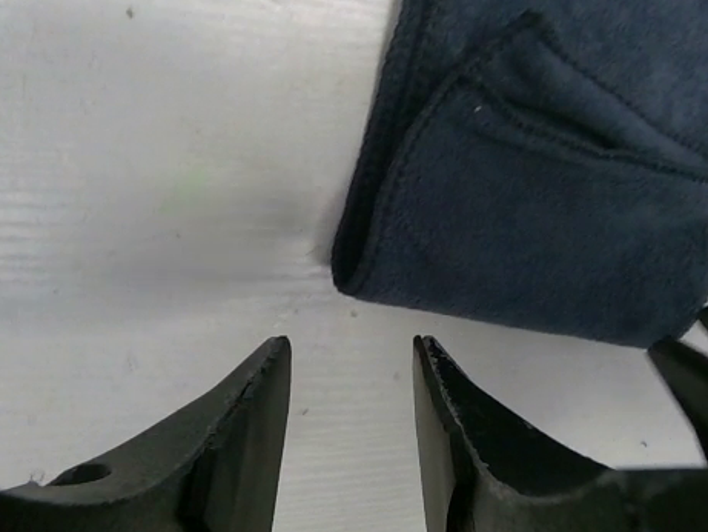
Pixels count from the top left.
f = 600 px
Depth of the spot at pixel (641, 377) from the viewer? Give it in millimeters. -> 266 mm.
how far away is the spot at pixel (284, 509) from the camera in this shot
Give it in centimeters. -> 22.9 cm.
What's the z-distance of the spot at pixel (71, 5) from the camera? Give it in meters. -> 0.153 m.
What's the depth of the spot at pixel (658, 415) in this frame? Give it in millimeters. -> 280 mm.
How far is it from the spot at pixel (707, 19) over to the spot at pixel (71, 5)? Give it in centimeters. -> 20.5 cm.
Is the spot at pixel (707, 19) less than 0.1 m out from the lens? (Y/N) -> N.
